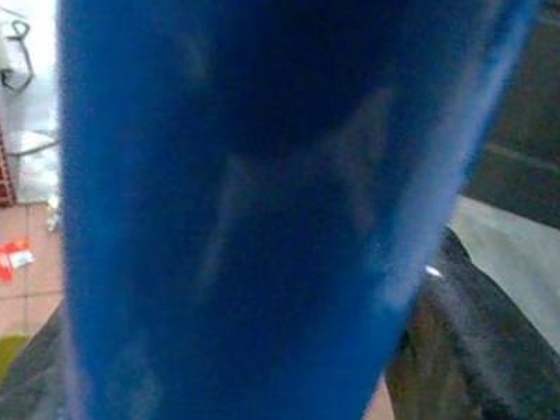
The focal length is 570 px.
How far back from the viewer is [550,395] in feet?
0.195

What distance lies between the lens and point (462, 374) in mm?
62

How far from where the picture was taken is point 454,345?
6.4 centimetres

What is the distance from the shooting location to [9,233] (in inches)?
46.54

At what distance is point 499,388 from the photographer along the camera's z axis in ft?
0.195

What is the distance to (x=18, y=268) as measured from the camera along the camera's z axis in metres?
1.118

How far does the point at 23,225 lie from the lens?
3.957ft

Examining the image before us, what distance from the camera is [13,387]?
0.064m

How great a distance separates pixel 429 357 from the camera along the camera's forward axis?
6.8 centimetres
